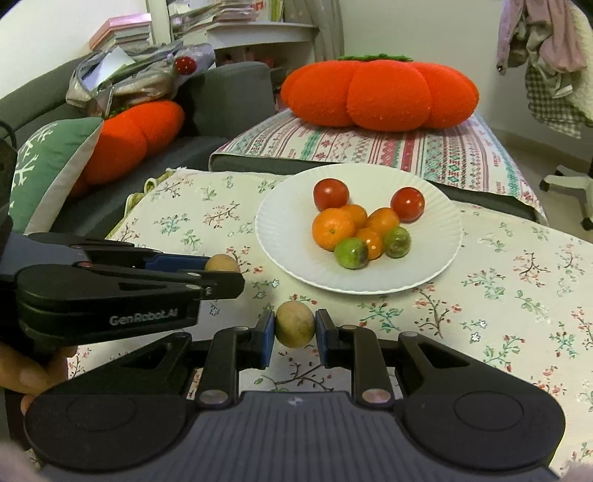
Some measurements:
What depth would a depth sensor at the camera report for the grey sofa at (x=230, y=96) (cm)? Answer: 53.8 centimetres
Tell me how far into the scene pixel (x=309, y=278) sits, measured from the camera. (Unit: cm) Answer: 22.0 centimetres
Give the depth of pixel (x=326, y=199) relative to the camera. (Unit: cm) Answer: 29.9 centimetres
Estimate the distance from the camera to pixel (x=497, y=272). (Unit: cm) Answer: 23.9 centimetres
Which has the lower depth value, pixel (x=350, y=87) or pixel (x=175, y=474)? Answer: pixel (x=175, y=474)
What distance is pixel (x=348, y=333) from the camera at (cm)? Answer: 10.0 centimetres
